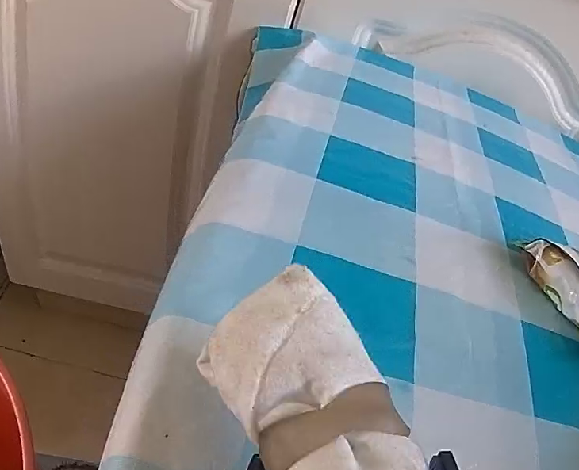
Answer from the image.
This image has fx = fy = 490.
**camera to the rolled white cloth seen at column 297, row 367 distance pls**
Around 0.107 m

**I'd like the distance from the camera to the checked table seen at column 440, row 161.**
Around 0.314 m

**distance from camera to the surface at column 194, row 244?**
Around 0.207 m

